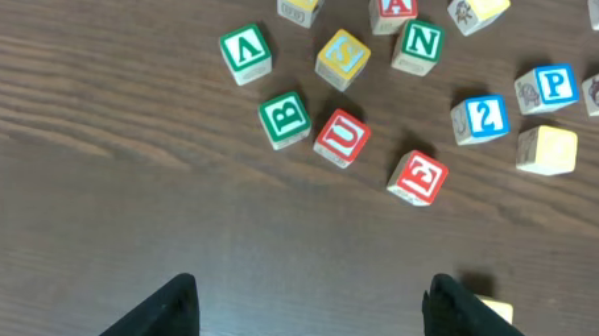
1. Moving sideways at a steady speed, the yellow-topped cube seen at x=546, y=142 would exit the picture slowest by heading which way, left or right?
left
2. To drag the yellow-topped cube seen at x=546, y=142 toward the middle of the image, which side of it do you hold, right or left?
left
